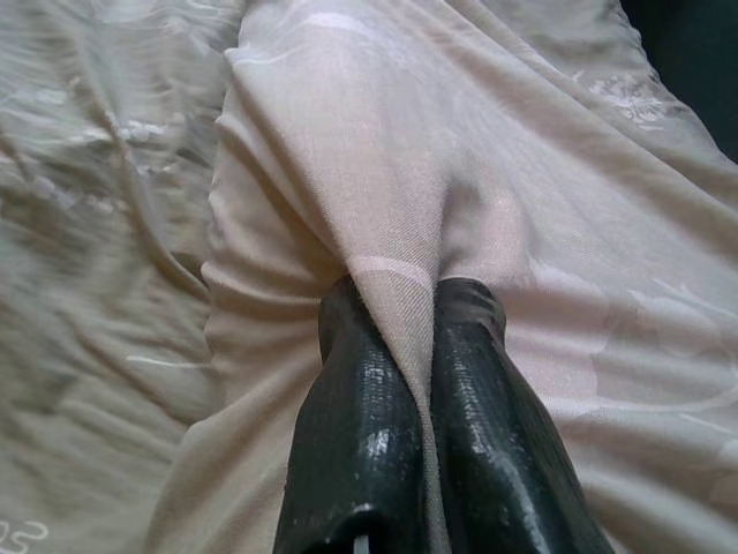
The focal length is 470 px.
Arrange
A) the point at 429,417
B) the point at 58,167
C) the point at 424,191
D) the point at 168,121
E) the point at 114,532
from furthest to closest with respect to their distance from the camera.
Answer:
the point at 168,121, the point at 58,167, the point at 114,532, the point at 424,191, the point at 429,417

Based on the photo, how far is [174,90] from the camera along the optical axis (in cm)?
36.0

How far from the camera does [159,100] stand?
350 millimetres

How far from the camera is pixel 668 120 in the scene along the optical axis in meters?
0.365

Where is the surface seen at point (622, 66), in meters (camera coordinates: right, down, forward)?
(0.213, -0.181, 0.394)

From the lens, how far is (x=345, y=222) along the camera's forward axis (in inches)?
3.17

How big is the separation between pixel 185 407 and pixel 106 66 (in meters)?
0.266

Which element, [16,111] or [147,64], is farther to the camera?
[147,64]

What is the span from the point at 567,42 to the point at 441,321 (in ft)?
1.316

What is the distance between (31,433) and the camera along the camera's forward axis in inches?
9.81

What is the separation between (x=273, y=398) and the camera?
0.409 ft

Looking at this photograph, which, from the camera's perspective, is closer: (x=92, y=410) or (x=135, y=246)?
(x=92, y=410)

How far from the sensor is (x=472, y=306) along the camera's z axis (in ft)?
0.241

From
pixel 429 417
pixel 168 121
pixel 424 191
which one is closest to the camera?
pixel 429 417

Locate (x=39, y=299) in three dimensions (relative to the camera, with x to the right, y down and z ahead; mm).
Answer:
(-201, 14, 274)

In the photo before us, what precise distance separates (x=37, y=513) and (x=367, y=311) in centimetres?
26.6

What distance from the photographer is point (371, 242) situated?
7.6 centimetres

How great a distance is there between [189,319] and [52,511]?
123mm

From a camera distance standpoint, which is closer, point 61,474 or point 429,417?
point 429,417

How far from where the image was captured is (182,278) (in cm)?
31.0

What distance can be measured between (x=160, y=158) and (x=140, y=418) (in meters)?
0.178

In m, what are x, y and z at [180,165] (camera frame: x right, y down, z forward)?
(-0.141, -0.080, 0.333)

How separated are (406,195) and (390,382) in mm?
38
